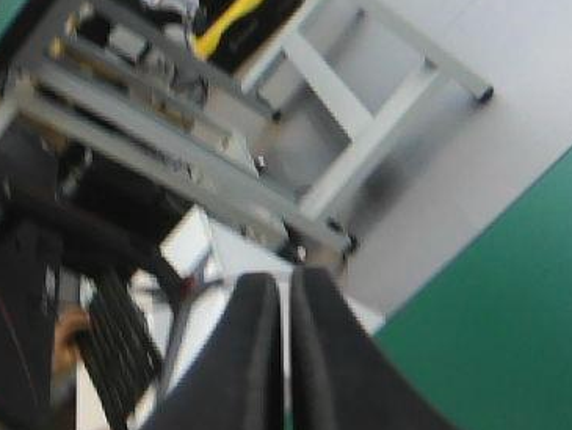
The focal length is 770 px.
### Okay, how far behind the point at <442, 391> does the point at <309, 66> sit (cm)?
184.6

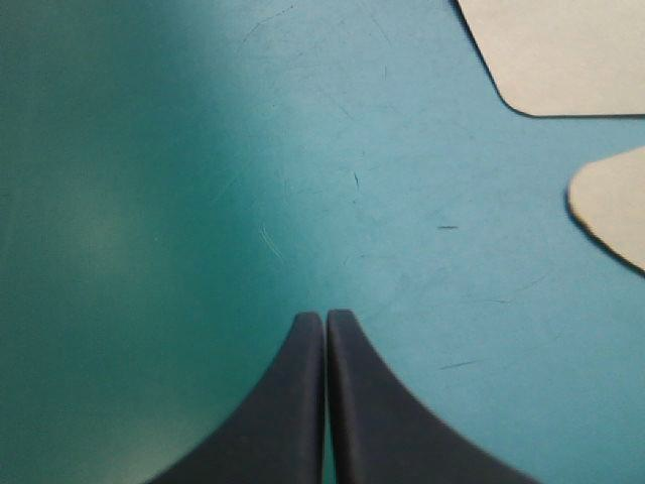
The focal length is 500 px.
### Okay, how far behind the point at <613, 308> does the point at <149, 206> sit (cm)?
4.2

